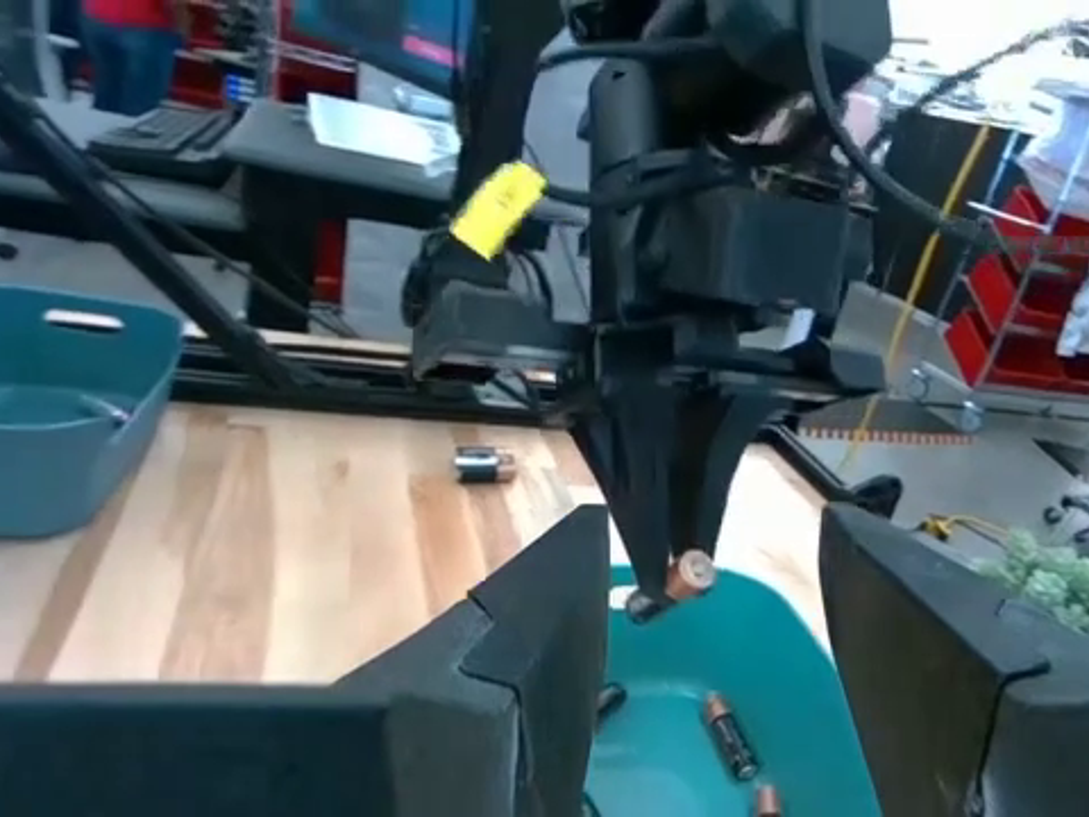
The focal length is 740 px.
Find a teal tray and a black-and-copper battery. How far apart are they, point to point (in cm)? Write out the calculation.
Teal tray: at (733, 647), depth ≈ 42.3 cm
Black-and-copper battery: at (482, 464), depth ≈ 59.6 cm
Difference in the image plane ≈ 20.4 cm
Depth difference = 59.6 − 42.3 = 17.3 cm
Straight-line distance = √(difference in the image plane² + depth difference²) = √(20.4² + 17.3²) = 26.7 cm
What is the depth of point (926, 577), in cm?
7.8
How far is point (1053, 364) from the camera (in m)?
3.814
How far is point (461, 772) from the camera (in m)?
0.048
